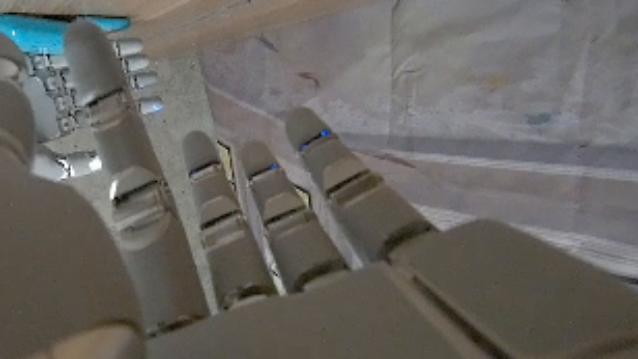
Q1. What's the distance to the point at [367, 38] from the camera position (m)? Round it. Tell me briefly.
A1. Looks like 0.71 meters.

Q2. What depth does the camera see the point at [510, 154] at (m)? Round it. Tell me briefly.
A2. About 0.61 meters.

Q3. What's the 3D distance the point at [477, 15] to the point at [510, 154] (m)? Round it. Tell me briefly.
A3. Straight line: 0.15 meters.

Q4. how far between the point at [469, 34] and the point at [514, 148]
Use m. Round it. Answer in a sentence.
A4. My estimate is 0.13 meters.

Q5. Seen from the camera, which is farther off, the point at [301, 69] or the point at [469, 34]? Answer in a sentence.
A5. I think the point at [301, 69].

